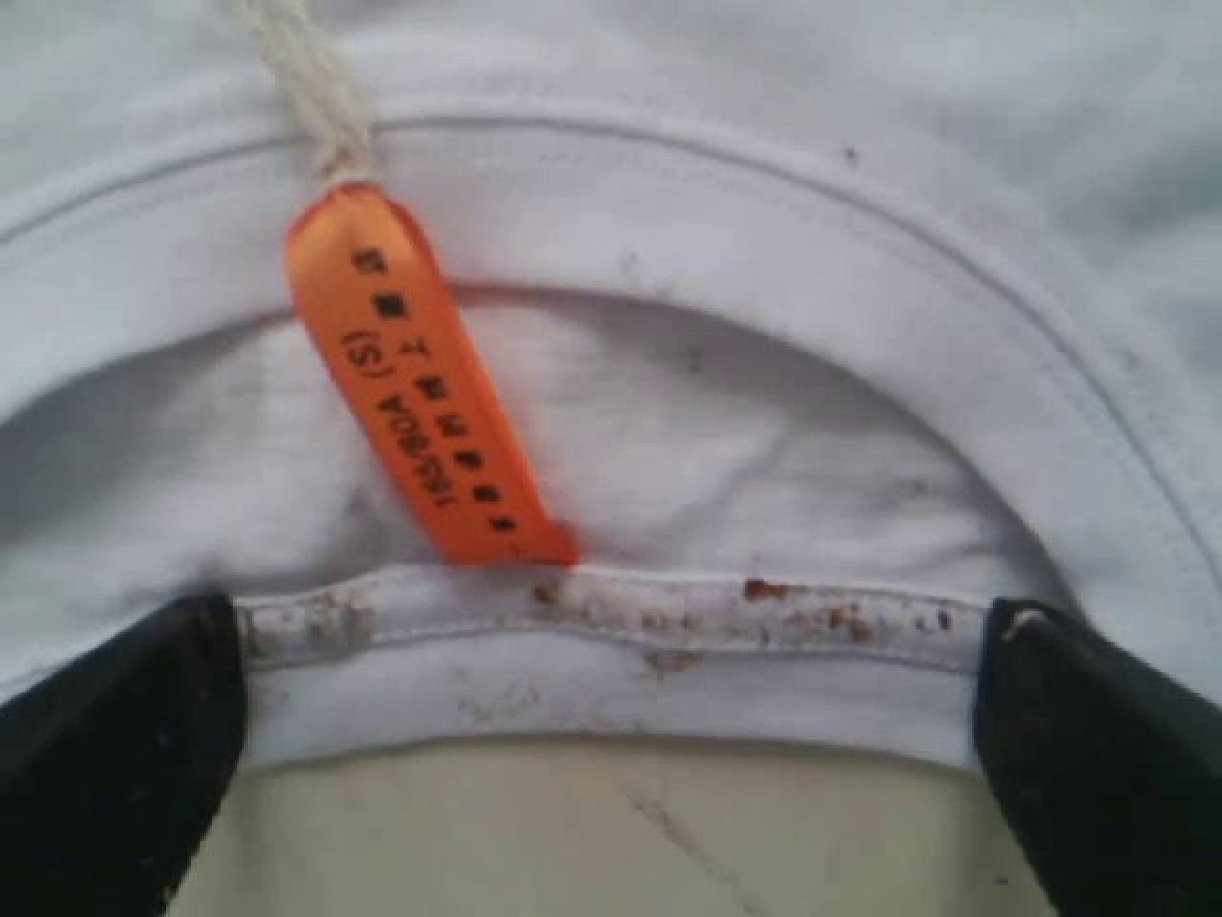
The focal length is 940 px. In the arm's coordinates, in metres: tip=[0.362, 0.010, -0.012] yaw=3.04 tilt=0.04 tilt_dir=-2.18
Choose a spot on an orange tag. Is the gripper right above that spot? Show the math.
Orange tag: at (426, 394)
Going straight down, the gripper lands at: (620, 666)
Error right in the picture ≈ -0.019 m
Error up in the picture ≈ 0.040 m
Picture right, in the arm's axes = (cos(yaw), sin(yaw)) = (cos(3.04), sin(3.04)) = (-0.995, 0.101)
Picture up, in the arm's axes = (-sin(yaw), cos(yaw)) = (-0.101, -0.995)
Move = error right · picture right + error up · picture up = -0.019 · (-0.995, 0.101) + 0.040 · (-0.101, -0.995) = (0.015, -0.042) m
Target = tip + move = (0.362, 0.010) + (0.015, -0.042) = (0.377, -0.032) m
Distance to move = √(0.015² + (-0.042)²) = 0.045 m
Lined up (within 0.02 m)? 0.045 ≥ 0.02, so no
